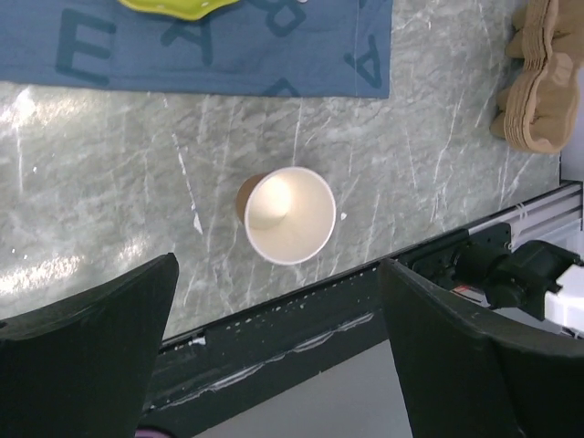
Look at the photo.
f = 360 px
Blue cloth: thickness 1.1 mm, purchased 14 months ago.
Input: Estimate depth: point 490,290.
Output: Approximately 454 mm.
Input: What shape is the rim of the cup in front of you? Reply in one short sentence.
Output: The rim of the cup is round.
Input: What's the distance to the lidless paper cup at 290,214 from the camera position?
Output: The lidless paper cup at 290,214 sits about 407 mm away.
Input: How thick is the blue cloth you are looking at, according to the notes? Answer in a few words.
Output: 1.1 mm thick
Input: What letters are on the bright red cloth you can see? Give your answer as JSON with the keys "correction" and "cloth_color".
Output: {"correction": "The cloth with letters on it is not red; it is blue.", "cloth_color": "blue"}
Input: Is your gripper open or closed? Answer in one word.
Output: Open
